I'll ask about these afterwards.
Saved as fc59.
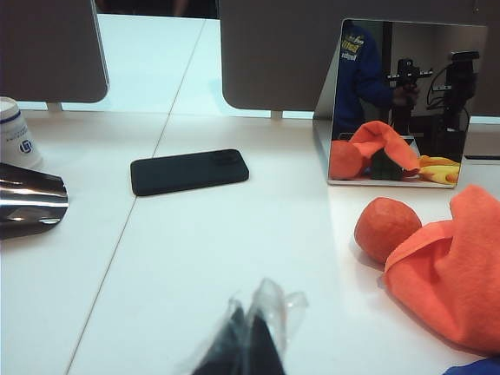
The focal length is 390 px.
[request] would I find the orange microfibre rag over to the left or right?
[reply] right
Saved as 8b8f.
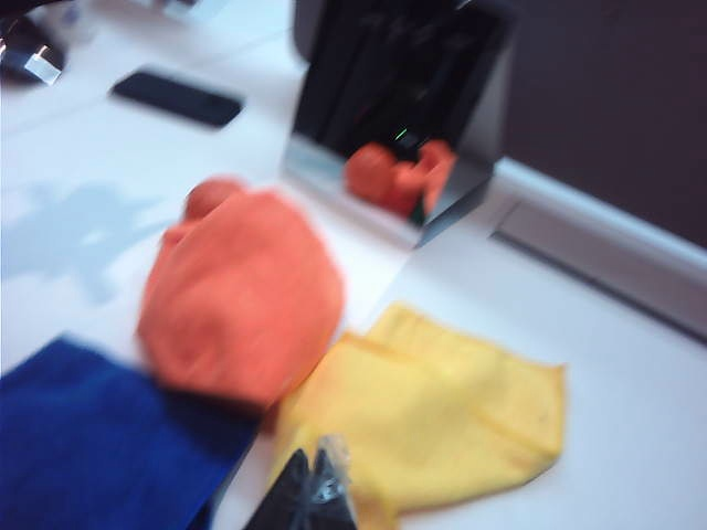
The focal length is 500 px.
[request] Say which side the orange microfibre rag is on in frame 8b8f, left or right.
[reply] left
